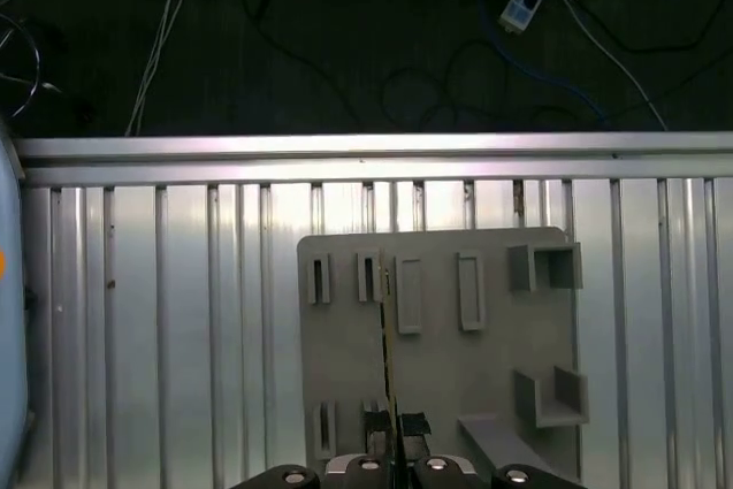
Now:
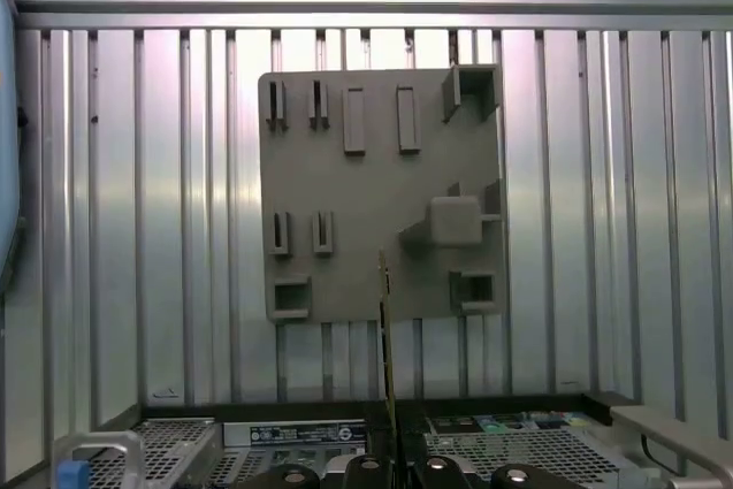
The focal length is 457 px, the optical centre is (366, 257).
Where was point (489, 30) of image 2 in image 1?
[559, 180]
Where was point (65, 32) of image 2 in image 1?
[77, 188]
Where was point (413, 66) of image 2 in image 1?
[473, 220]
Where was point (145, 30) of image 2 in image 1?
[168, 186]
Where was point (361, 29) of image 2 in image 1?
[414, 180]
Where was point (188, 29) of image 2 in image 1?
[216, 183]
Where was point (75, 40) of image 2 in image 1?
[89, 196]
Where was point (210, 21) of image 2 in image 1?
[241, 174]
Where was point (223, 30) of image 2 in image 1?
[257, 184]
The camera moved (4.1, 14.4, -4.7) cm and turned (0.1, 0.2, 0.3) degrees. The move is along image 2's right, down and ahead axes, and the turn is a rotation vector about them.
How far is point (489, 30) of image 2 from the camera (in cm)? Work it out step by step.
Match in image 1: (559, 180)
Lens distortion: small
With the camera's turn undone = (559, 180) rotated by (-0.1, -0.2, -0.3) degrees = (557, 180)
Shift in y = 180 - 30 = 150 px
Pixels from centre = 180 - 257 = -77 px
Depth = (focal length * move down - pixels from centre * move ahead) / shift = (457 * 14.4 - (-77) * (-4.7)) / 150 = (6580.8 - 361.9) / 150 = 6218.9 / 150 = 41.5 cm
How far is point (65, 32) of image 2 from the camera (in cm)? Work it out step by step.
Match in image 1: (77, 188)
Lens distortion: small
With the camera's turn undone = (77, 188) rotated by (-0.1, -0.2, -0.3) degrees = (74, 190)
Shift in y = 190 - 32 = 158 px
Pixels from centre = 190 - 257 = -67 px
Depth = (focal length * move down - pixels from centre * move ahead) / shift = (457 * 14.4 - (-67) * (-4.7)) / 158 = (6580.8 - 314.9) / 158 = 6265.9 / 158 = 39.7 cm
